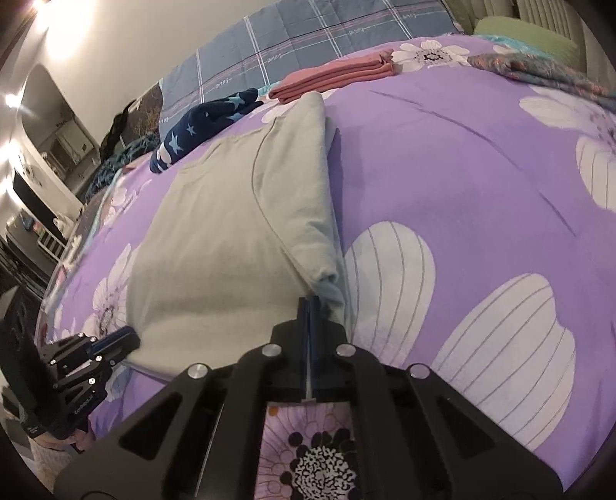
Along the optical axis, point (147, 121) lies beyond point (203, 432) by 958 millimetres.
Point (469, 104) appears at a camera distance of 137 millimetres.
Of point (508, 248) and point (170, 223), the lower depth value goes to point (508, 248).
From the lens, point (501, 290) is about 76 millimetres away.
